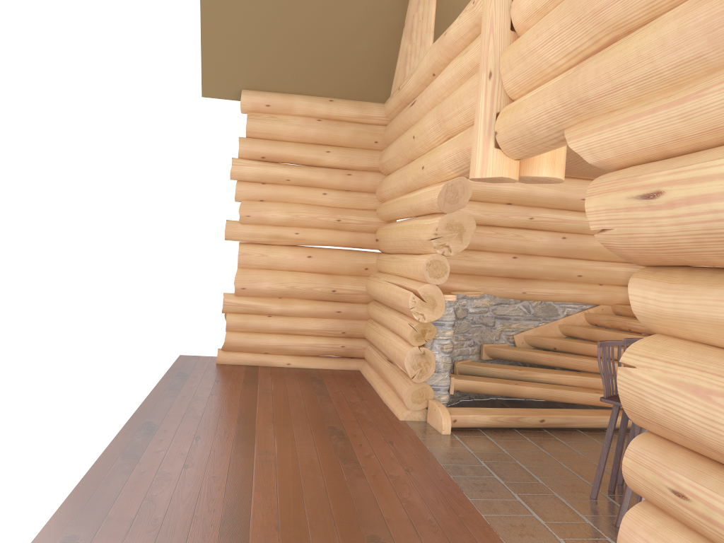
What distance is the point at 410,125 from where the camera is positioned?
864 cm

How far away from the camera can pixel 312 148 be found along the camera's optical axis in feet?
32.9

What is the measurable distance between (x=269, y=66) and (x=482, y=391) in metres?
5.84

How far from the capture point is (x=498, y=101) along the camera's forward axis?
16.4ft

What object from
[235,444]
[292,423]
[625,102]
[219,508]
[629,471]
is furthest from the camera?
[292,423]

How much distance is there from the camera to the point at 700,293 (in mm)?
2637

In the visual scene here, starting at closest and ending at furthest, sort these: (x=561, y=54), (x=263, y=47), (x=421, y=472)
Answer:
(x=561, y=54)
(x=421, y=472)
(x=263, y=47)

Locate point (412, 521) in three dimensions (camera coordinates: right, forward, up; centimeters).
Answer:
(37, 456, -182)

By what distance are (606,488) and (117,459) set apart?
426 centimetres

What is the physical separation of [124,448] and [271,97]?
610 cm

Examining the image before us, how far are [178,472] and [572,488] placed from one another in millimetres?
3379

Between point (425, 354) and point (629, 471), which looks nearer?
point (629, 471)

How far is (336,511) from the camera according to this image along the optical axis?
463cm

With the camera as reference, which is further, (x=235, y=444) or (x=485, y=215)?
(x=485, y=215)

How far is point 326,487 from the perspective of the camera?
16.7 feet

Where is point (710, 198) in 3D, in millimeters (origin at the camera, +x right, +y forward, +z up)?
(1323, 2377, 277)

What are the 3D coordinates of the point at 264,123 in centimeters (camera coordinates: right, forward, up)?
(-154, 988, 233)

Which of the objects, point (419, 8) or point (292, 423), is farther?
point (419, 8)

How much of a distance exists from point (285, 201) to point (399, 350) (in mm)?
3652

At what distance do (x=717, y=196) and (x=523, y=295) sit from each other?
6.56m

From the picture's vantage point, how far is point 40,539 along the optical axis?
390 centimetres

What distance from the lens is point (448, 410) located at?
23.6 ft

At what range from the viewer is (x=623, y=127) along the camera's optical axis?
317cm
